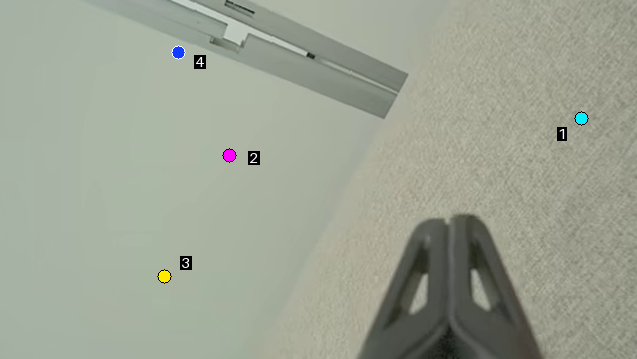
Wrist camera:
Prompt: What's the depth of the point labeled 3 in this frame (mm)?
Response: Roughly 972 mm.

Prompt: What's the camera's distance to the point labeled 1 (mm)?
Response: Roughly 223 mm.

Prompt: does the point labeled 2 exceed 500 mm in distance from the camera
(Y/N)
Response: Y.

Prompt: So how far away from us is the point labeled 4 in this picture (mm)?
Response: Roughly 789 mm.

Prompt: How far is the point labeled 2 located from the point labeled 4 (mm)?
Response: Roughly 155 mm.

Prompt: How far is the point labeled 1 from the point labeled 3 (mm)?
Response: Roughly 838 mm.

